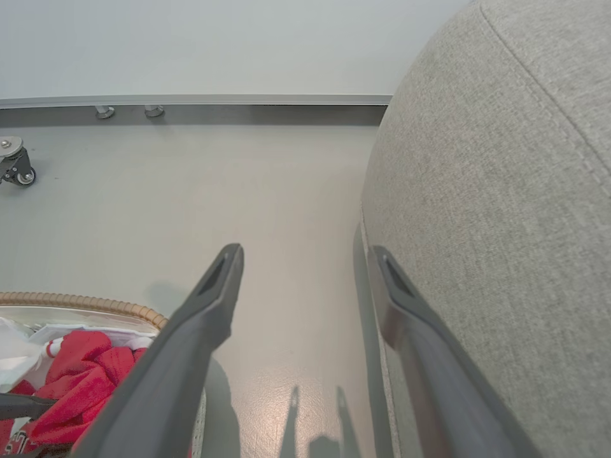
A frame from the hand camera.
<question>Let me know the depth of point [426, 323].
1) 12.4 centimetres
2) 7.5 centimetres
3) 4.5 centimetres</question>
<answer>2)</answer>
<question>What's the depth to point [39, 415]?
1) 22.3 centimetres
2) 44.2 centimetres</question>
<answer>1)</answer>
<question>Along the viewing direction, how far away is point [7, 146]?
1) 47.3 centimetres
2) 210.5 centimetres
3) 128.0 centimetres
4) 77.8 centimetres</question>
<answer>1)</answer>
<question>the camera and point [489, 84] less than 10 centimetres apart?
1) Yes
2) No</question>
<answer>2)</answer>
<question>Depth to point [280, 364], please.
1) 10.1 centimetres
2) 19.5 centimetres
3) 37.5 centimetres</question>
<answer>3)</answer>
